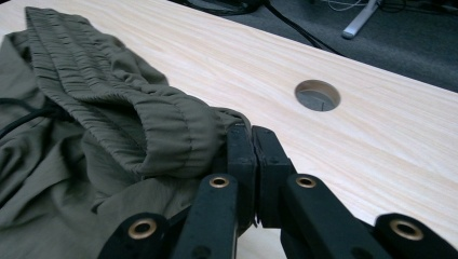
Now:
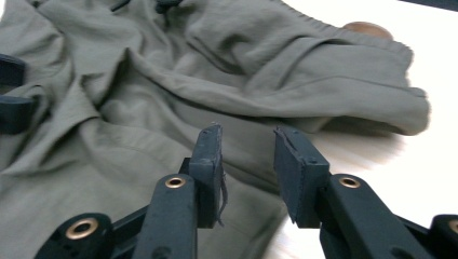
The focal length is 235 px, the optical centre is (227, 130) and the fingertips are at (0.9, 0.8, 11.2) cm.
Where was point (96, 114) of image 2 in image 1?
[68, 177]
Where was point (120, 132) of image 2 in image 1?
[87, 189]
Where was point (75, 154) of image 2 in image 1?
[45, 208]
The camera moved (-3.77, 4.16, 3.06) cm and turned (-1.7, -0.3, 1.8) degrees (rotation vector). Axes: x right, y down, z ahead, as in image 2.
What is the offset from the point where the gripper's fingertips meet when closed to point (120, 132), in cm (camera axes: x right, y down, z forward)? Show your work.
Same point in image 1: (87, 189)
Lens distortion: small
Without the rotation = (87, 189) rotated by (1.7, 0.3, -1.8) degrees = (91, 186)
Disparity in y = 186 - 132 = 54 px
Pixels from centre = 186 - 130 = 56 px
Depth = (focal length * move down - pixels from centre * move ahead) / disparity = (235 * 4.16 - 56 * 3.06) / 54 = (977.6 - 171.36) / 54 = 806.24 / 54 = 14.9 cm
Right of the camera = (x - centre x) * depth / focal length = (120 - 227) * 14.9 / 235 = -6.8 cm
Down from the camera = (y - centre y) * depth / focal length = (132 - 130) * 14.9 / 235 = 0.1 cm
Offset = (right, down, depth) - fingertips = (-6.8, 0.1, 14.9) - (0.9, 0.8, 11.2) = (-7.7, -0.7, 3.7) cm
Is that point where the fingertips would close? no
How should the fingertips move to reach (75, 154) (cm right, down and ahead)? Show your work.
Same point in image 1: (45, 208)
Lens distortion: small
Without the rotation = (45, 208) rotated by (1.7, 0.3, -1.8) degrees = (51, 206)
Disparity in y = 206 - 154 = 52 px
Pixels from centre = 206 - 130 = 76 px
Depth = (focal length * move down - pixels from centre * move ahead) / disparity = (235 * 4.16 - 76 * 3.06) / 52 = (977.6 - 232.56) / 52 = 745.04 / 52 = 14.3 cm
Right of the camera: about -9.4 cm
Down from the camera: about 1.5 cm
Offset = (right, down, depth) - fingertips = (-9.4, 1.5, 14.3) - (0.9, 0.8, 11.2) = (-10.3, 0.7, 3.1) cm
Is that point where the fingertips would close? no
